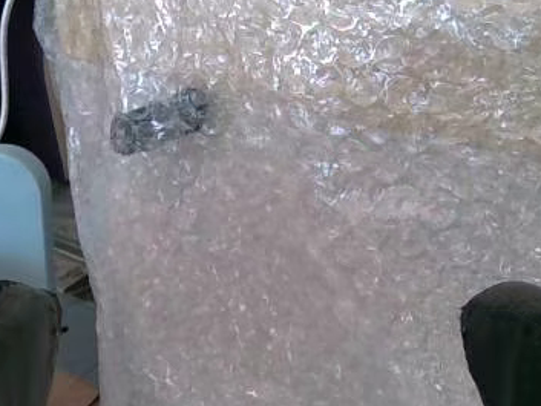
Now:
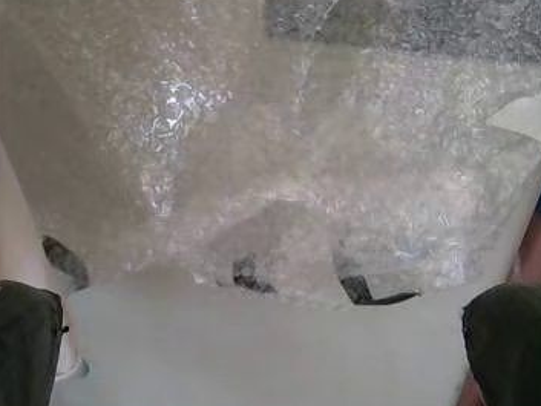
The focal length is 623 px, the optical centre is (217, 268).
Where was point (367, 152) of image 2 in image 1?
out of view
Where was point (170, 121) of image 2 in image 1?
out of view
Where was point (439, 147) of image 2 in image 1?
out of view
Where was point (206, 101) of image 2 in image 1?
out of view
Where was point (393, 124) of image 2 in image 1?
out of view
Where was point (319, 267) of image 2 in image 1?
out of view
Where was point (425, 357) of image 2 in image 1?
out of view
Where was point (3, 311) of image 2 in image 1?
on the gripper
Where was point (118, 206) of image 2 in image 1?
out of view
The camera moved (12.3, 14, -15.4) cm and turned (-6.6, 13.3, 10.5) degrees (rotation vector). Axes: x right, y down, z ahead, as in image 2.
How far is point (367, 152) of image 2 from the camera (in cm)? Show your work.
Match in image 1: out of view, so can't triangulate
Estimated depth ~ 32.0 cm
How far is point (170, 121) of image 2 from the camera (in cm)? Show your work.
Match in image 1: out of view, so can't triangulate
Estimated depth ~ 34.4 cm
